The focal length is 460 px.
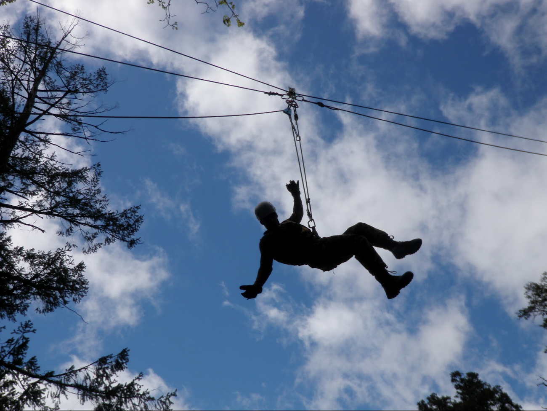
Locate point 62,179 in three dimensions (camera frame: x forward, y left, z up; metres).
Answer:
(8.34, 3.85, 0.48)

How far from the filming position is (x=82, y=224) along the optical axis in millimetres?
8352

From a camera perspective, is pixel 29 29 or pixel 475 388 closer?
pixel 29 29

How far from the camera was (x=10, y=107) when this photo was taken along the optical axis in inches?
292

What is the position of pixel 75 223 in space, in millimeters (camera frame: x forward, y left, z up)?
(8266, 3596, -328)

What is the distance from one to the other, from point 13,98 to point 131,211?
9.26 ft

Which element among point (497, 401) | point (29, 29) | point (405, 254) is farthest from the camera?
point (497, 401)

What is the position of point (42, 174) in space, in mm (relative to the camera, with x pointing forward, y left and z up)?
(7988, 4043, 545)

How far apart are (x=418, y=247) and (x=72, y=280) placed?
229 inches

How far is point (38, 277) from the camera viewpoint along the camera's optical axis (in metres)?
7.48

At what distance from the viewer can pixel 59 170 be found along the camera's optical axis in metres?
8.31

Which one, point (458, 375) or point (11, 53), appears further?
point (458, 375)

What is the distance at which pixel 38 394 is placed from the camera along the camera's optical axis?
22.3ft

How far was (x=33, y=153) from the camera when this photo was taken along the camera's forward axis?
7.97 m

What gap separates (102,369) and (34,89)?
17.0ft

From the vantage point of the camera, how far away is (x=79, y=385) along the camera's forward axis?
7191mm

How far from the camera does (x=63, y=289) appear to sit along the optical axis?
7.65 meters

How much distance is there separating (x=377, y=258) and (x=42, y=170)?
6.12 m

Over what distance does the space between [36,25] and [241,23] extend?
4.68 meters

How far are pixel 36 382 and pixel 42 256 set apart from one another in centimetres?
209

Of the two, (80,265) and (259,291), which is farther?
(80,265)

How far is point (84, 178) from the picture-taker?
8.73 metres

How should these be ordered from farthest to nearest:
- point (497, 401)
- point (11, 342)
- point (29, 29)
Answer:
point (497, 401) > point (29, 29) > point (11, 342)
